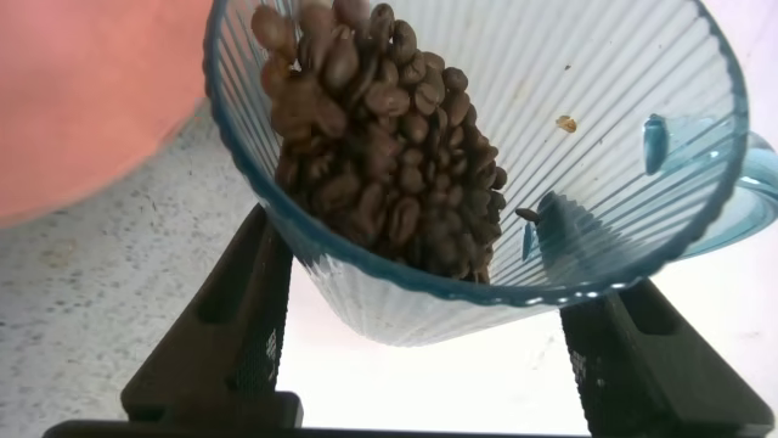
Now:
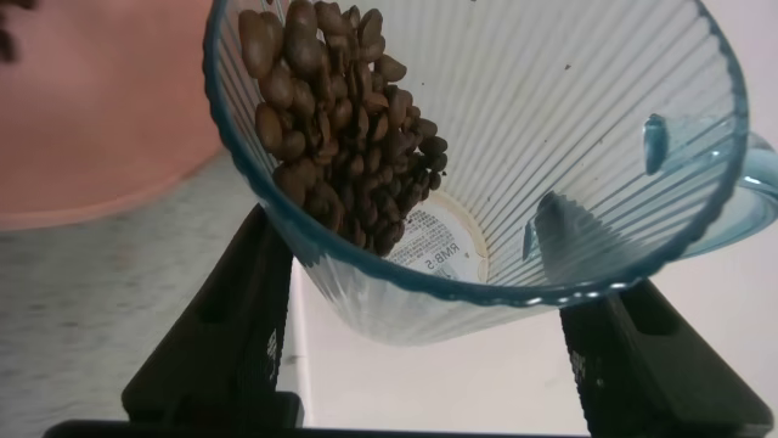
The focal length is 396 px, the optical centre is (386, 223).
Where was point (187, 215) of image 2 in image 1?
[138, 210]
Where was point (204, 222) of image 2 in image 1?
[159, 217]
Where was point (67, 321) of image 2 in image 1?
out of view
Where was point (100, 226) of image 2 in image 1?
[32, 222]
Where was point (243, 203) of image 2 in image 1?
[204, 198]
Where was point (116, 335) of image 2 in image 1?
[51, 333]
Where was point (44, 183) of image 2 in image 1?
out of view
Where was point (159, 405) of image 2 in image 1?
on the gripper
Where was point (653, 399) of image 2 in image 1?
on the gripper
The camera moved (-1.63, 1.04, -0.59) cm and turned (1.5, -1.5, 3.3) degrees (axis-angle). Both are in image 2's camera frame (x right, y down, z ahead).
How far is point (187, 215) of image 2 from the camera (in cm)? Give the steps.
Same point in image 1: (138, 210)
Lens distortion: small
Corrected for the turn = (138, 210) rotated by (-1.5, 1.5, -3.3) degrees = (152, 234)
Parallax in x = 152 − 187 = -35 px
Pixels from centre = 152 − 386 = -234 px
Depth = (focal length × move right − pixels from centre × move ahead) ÷ parallax = (396 × (-1.63) − (-234) × (-0.59)) ÷ (-35) = (-645.48 − 138.06) ÷ (-35) = -783.54 ÷ (-35) = 22.4 cm
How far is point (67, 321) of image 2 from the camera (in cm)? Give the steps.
Same point in image 1: out of view, so can't triangulate
Depth by eye ≈ 16.3 cm
